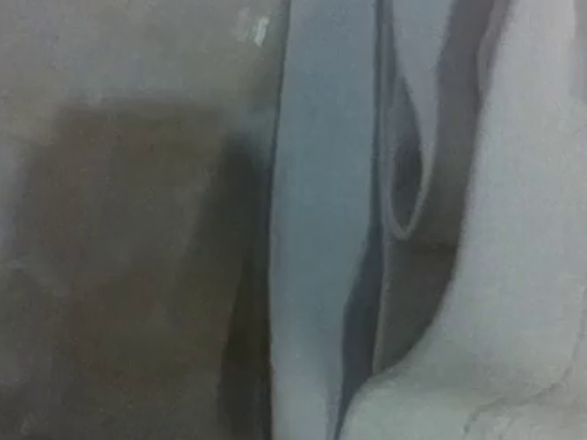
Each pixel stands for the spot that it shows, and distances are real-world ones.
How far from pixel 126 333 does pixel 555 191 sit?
0.222ft

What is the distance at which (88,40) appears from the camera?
8.4cm

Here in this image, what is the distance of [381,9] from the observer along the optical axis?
0.082 m

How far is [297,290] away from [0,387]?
51 mm

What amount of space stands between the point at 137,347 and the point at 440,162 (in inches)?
2.06

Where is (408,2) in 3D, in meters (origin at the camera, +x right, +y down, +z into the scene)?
(0.016, -0.031, 0.081)

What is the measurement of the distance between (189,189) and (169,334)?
0.022m

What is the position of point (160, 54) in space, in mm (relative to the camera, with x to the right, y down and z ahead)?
(-19, -24, 85)

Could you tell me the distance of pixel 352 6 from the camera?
82mm

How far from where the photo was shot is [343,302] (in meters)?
0.086

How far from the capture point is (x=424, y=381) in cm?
8.6

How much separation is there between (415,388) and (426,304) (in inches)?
0.51

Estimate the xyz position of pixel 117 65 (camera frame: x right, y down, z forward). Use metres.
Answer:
(-0.026, -0.022, 0.085)

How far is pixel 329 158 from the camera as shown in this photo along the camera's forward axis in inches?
3.35

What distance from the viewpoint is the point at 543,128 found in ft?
0.275

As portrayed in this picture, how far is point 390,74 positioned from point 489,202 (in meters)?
0.023

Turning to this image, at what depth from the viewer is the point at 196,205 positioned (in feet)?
0.288

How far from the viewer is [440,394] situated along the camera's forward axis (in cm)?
8.7
